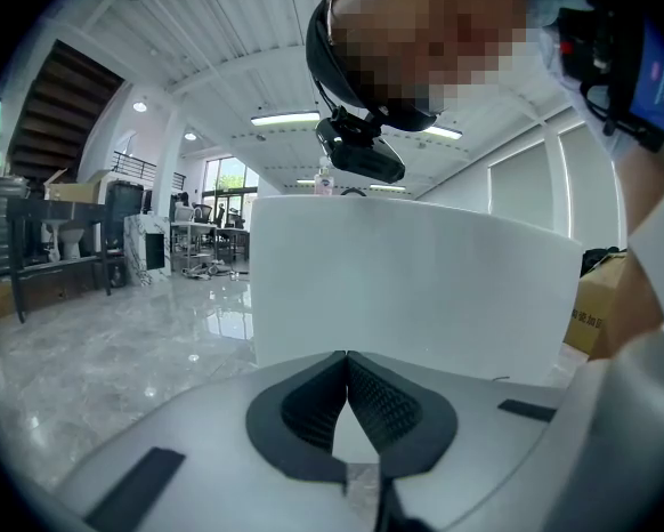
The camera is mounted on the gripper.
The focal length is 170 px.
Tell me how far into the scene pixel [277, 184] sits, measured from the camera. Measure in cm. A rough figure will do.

479 cm

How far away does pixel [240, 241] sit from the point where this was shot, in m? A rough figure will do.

4.45 m

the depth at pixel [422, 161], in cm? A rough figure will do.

371 cm

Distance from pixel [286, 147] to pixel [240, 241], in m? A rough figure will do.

2.73 m

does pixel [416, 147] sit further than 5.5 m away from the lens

no

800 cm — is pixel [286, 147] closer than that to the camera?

yes

